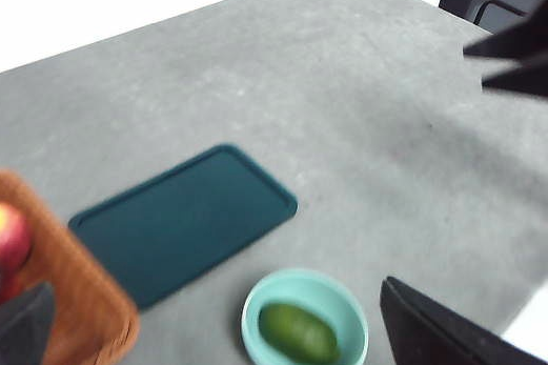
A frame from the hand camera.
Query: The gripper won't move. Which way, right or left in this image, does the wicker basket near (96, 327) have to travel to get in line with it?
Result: right
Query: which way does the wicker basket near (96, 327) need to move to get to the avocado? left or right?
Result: right
